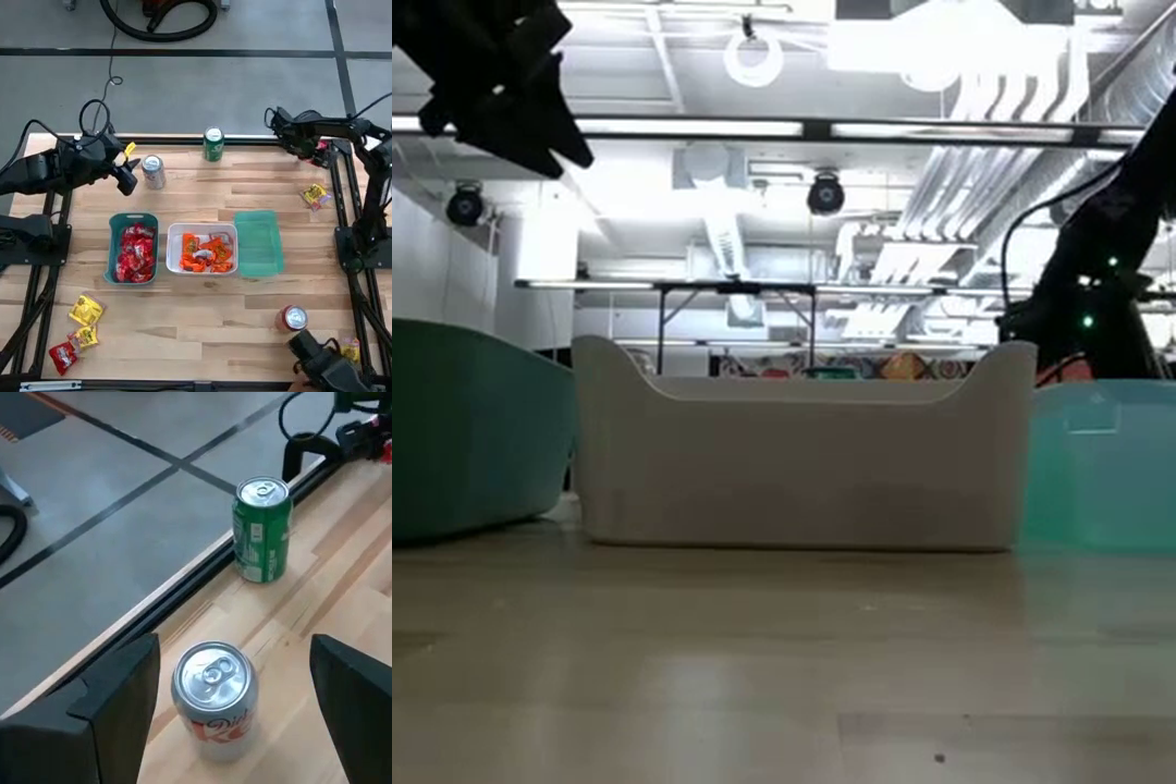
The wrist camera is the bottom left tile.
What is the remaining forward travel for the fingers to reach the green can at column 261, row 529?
~10.8 in
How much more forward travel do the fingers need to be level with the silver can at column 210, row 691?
~4.2 in
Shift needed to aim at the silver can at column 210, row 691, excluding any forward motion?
0.3 in left, then 3.6 in down
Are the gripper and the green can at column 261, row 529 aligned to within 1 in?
No
